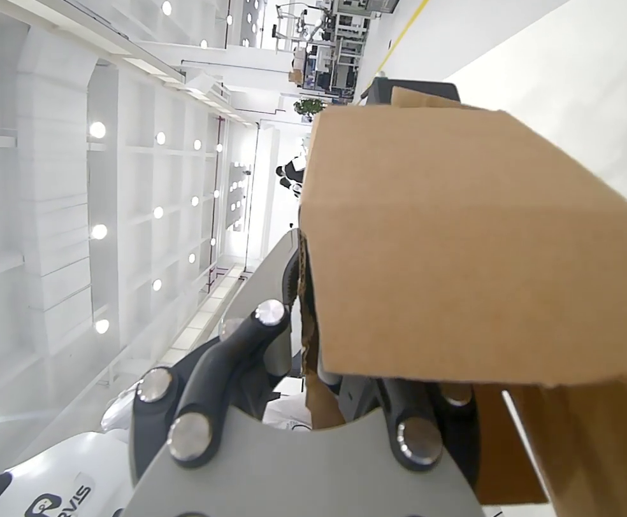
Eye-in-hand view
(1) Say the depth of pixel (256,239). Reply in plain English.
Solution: From the lens, pixel (256,239) is about 7.08 m away.
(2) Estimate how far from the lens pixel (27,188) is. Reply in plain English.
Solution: The depth of pixel (27,188) is 3.48 m.
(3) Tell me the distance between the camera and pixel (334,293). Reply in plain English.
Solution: In this image, the depth of pixel (334,293) is roughly 0.06 m.
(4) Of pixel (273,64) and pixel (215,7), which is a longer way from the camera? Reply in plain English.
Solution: Checking pixel (273,64) against pixel (215,7), the farther from the camera turns out to be pixel (215,7).
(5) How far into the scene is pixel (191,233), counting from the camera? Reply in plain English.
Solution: In this image, the depth of pixel (191,233) is roughly 6.70 m.
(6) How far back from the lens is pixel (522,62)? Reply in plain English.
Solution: The image puts pixel (522,62) at a depth of 0.35 m.
